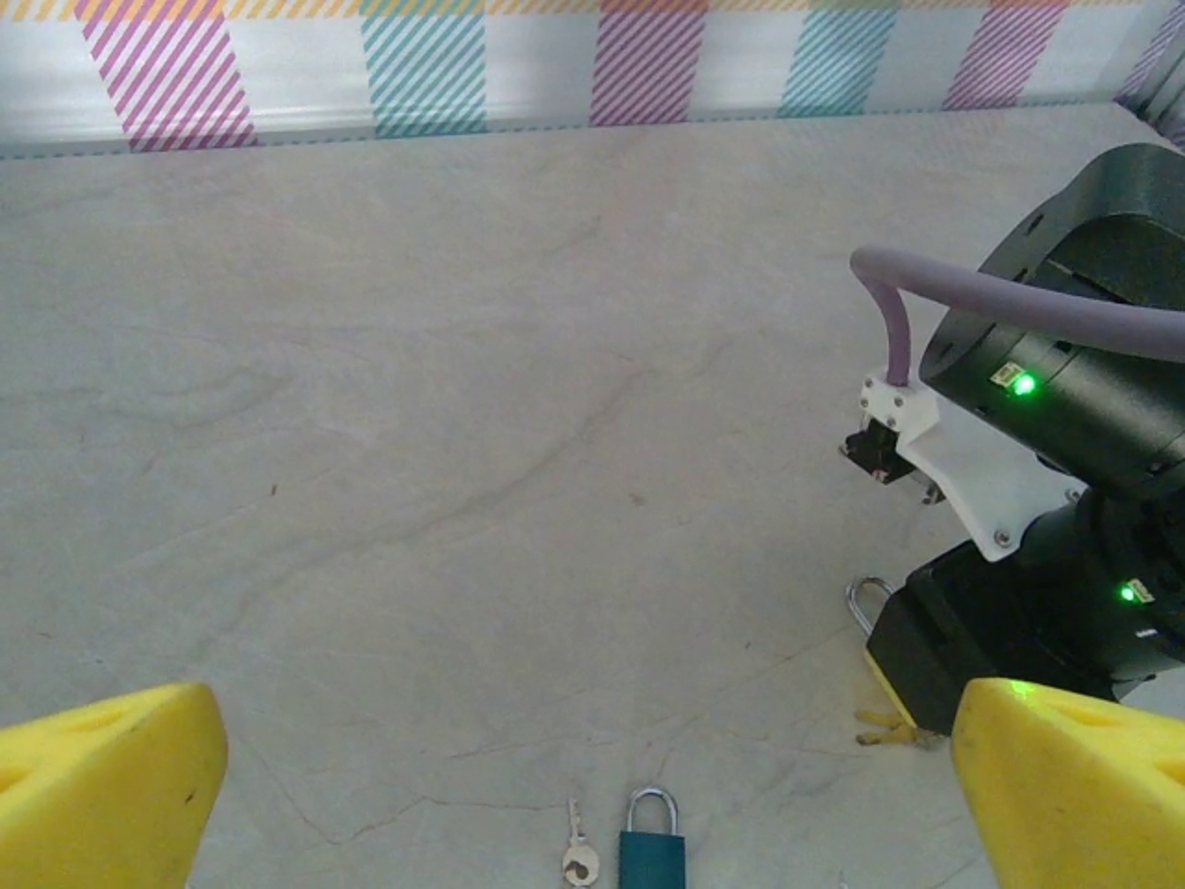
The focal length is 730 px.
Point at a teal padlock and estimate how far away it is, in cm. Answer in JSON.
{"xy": [652, 860], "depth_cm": 26.4}
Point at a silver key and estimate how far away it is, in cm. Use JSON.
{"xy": [582, 862], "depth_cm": 27.0}
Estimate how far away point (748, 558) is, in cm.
35.7
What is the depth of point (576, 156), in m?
0.561
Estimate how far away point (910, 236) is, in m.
0.539
